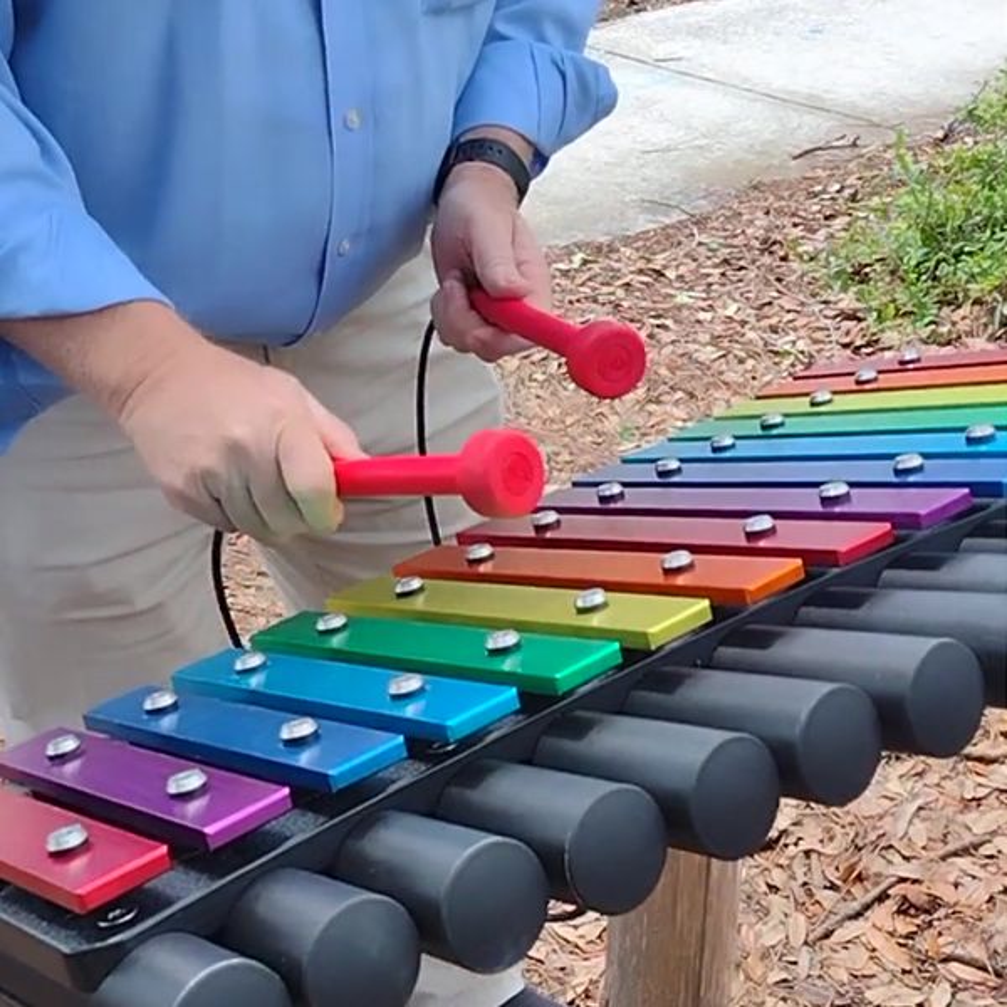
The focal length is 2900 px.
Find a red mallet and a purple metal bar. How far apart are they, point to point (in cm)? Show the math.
Red mallet: at (460, 474), depth: about 182.9 cm
Purple metal bar: at (771, 500), depth: about 211.9 cm
Offset in the image plane: about 22.3 cm
Depth offset = 211.9 - 182.9 = 29.0 cm
Distance = sqrt(offset in the image plane^2 + depth offset^2) = sqrt(22.3^2 + 29.0^2) = 36.6 cm
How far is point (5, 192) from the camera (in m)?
1.948
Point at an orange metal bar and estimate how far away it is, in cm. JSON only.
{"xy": [613, 573], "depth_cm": 201.0}
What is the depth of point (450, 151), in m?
2.365
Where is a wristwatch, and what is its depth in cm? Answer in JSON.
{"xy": [485, 156], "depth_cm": 234.5}
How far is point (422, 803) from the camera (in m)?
1.777
